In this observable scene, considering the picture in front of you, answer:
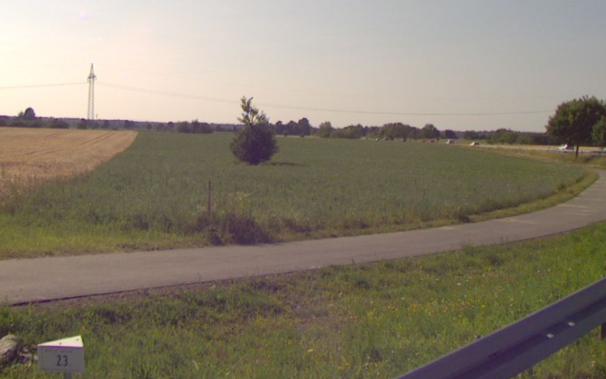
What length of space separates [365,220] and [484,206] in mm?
11338

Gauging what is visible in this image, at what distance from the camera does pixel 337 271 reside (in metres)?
12.5

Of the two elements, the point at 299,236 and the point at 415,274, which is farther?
the point at 299,236

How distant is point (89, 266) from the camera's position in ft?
36.8

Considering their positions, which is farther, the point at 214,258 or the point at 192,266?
the point at 214,258

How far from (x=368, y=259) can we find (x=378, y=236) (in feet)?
17.8

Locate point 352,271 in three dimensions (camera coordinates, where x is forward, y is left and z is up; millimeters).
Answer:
(12395, -725, -1231)

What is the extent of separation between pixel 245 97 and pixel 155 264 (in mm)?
65139

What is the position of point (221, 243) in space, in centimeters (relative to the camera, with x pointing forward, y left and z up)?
(1598, 172, -108)

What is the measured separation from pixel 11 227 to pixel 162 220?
136 inches

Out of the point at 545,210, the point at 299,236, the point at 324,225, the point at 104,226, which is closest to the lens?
the point at 104,226

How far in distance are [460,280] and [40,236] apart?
24.5ft

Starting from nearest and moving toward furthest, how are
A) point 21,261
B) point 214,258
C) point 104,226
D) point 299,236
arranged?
point 21,261 → point 214,258 → point 104,226 → point 299,236

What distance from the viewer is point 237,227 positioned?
17.0 m

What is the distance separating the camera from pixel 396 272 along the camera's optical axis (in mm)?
13261

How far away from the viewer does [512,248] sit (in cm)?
1846

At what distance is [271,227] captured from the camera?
1861cm

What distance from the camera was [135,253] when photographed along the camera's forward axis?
43.8ft

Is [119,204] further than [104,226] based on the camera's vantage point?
Yes

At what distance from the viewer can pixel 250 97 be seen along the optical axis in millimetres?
76195

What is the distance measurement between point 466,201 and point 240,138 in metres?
47.2

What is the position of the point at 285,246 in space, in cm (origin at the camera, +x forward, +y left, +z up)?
(1611, 40, -114)

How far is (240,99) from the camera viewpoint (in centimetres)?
7689
